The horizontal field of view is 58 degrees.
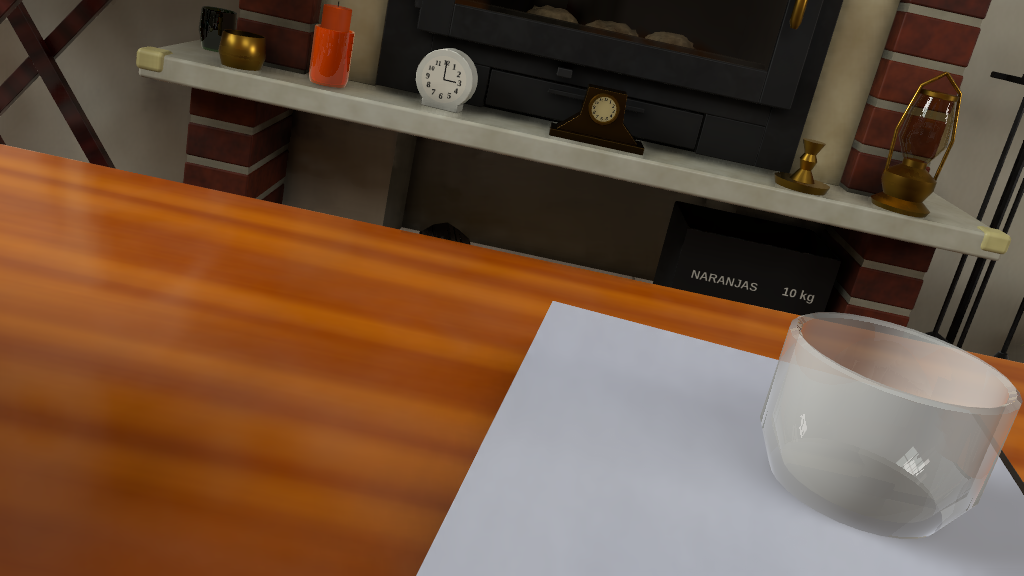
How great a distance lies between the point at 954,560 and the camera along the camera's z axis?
235 millimetres

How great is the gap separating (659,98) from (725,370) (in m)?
1.24

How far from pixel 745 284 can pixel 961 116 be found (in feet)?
1.72

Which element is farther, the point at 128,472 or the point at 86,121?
the point at 86,121

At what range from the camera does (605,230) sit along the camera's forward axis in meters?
2.11

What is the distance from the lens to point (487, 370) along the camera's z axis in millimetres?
351

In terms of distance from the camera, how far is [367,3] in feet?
4.93

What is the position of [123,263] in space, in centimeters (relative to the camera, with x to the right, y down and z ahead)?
(-15.7, -1.0, 37.6)

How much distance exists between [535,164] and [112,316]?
5.815ft

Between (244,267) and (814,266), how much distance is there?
1345mm

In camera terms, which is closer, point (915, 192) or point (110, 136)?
point (915, 192)

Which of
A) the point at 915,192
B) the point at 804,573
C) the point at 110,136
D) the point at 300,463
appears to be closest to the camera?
the point at 804,573

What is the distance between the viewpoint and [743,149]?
1.53 metres

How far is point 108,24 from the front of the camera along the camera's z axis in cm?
172.5

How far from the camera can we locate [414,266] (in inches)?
17.48

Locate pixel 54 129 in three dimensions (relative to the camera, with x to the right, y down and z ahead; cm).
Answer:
(-88.5, -30.6, 179.6)

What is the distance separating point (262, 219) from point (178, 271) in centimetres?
8.9

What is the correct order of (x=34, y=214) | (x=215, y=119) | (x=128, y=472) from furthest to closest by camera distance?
(x=215, y=119) → (x=34, y=214) → (x=128, y=472)

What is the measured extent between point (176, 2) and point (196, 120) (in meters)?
0.32

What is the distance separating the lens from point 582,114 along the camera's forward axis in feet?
4.72

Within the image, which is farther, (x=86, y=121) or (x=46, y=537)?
(x=86, y=121)

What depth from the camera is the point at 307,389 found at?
30.8 cm

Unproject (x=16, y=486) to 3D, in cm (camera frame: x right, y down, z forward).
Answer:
(-12.3, 4.9, 23.1)
